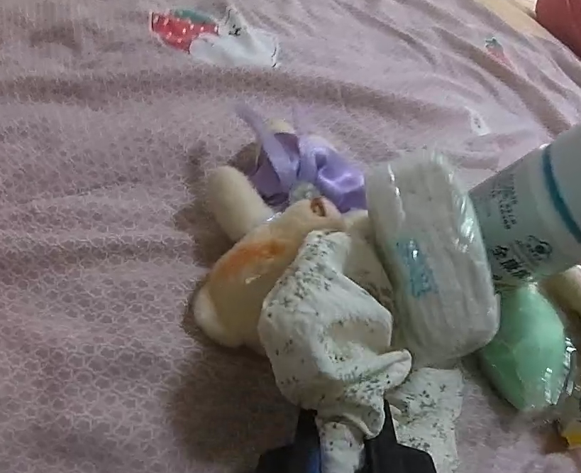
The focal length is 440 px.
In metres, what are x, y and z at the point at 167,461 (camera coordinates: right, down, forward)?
(-0.036, 0.061, 0.107)

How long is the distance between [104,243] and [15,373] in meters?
0.053

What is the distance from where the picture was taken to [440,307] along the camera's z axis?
0.103 meters

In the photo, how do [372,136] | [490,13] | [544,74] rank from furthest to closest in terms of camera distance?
1. [490,13]
2. [544,74]
3. [372,136]

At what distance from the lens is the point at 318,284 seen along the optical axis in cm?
10.4

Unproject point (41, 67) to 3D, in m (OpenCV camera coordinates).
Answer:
(-0.129, -0.090, 0.185)

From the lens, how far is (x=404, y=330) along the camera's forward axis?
0.108m

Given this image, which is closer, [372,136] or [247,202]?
[247,202]

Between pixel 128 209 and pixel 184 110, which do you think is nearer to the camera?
pixel 128 209

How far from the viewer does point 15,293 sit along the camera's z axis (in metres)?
0.119

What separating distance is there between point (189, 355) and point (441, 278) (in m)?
0.078

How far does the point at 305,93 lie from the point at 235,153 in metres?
0.066

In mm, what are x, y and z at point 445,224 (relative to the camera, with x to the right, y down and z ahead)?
(39, -4, 105)

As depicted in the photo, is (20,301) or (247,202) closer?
(20,301)

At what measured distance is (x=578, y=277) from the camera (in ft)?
0.554

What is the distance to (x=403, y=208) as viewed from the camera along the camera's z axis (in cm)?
10.8

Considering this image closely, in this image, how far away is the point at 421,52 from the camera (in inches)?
14.48

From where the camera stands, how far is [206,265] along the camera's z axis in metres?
0.150

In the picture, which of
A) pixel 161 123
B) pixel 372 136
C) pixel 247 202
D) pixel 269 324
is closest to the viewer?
pixel 269 324

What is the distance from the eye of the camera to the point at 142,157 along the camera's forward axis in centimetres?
16.6

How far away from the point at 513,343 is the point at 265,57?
215 mm

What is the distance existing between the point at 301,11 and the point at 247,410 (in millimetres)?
326

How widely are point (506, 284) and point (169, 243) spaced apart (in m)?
0.132
